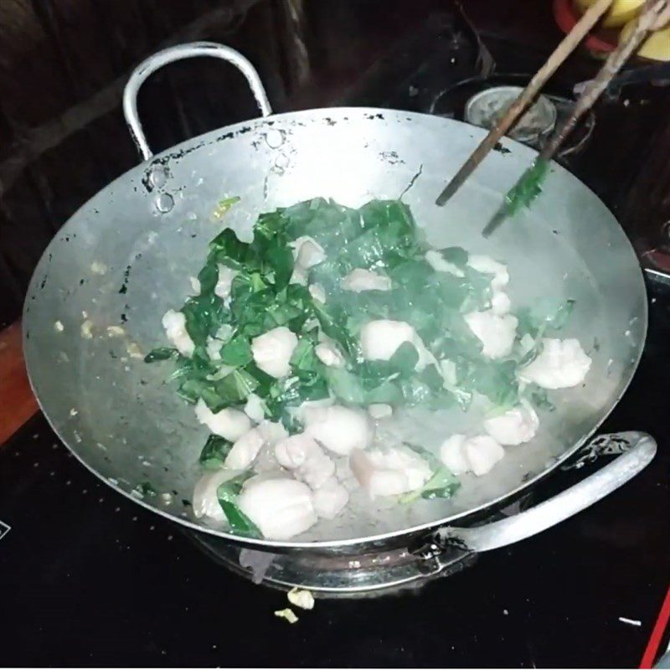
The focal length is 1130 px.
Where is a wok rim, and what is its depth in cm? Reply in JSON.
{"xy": [369, 538], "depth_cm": 56.4}
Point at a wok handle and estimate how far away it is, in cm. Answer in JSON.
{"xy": [565, 498], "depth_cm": 57.4}
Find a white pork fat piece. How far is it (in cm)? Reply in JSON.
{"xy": [389, 471], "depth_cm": 64.0}
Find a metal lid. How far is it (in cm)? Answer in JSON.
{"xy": [499, 105], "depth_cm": 85.6}
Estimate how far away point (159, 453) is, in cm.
68.2
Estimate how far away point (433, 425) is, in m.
0.691
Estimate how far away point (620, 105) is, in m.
0.882
